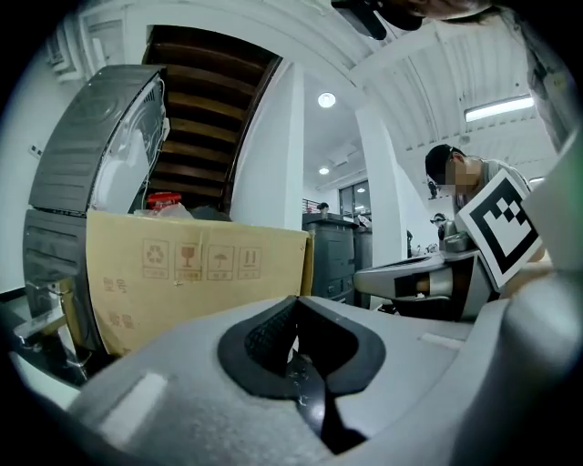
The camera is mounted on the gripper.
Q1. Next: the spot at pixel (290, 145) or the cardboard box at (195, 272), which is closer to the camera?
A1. cardboard box at (195, 272)

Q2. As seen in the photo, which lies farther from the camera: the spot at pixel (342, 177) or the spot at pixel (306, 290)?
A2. spot at pixel (342, 177)

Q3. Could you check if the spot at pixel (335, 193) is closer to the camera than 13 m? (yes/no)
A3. yes

